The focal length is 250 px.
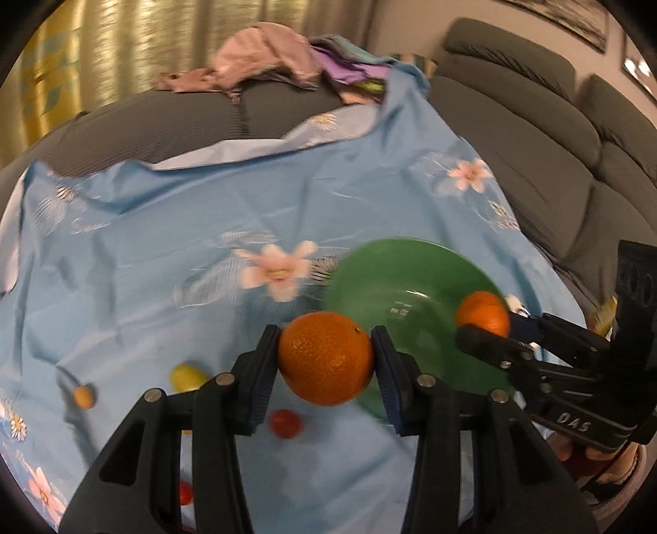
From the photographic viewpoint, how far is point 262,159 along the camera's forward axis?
1.605ft

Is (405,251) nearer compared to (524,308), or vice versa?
(405,251)

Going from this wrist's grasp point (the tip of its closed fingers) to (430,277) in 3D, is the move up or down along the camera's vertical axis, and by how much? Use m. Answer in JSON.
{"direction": "up", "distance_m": 0.024}

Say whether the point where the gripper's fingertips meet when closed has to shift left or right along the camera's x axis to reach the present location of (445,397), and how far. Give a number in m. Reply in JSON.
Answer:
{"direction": "right", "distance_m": 0.037}

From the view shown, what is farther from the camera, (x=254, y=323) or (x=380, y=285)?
(x=380, y=285)

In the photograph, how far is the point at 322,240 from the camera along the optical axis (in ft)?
1.187

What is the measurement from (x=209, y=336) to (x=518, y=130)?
0.940 m

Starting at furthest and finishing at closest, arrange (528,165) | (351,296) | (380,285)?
1. (528,165)
2. (380,285)
3. (351,296)

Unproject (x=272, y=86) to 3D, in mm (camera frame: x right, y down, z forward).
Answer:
(-130, -418, 459)

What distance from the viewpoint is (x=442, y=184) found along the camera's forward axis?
1.842 feet

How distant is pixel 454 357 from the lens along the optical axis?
256 millimetres

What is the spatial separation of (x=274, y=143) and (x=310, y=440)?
50.5 centimetres

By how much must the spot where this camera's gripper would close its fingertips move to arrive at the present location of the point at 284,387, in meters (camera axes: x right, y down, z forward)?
(-0.043, 0.080, 0.090)

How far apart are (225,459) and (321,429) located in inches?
6.90

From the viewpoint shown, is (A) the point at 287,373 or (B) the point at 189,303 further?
(B) the point at 189,303

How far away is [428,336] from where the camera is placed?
0.274 meters

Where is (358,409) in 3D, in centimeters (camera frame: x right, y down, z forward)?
(2.4, 11.8, 18.6)

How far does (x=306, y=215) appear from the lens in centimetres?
37.7

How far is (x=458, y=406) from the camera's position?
0.199 ft

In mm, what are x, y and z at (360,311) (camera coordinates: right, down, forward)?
(35, 48, 275)

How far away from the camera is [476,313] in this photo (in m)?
0.135

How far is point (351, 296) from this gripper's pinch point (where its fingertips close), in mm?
137

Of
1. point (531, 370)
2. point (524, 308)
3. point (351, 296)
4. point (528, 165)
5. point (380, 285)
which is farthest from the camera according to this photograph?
point (528, 165)

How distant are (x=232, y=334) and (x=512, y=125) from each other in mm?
915

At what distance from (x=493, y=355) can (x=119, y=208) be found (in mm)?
553

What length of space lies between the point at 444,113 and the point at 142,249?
0.822m

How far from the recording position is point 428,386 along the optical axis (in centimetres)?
7.2
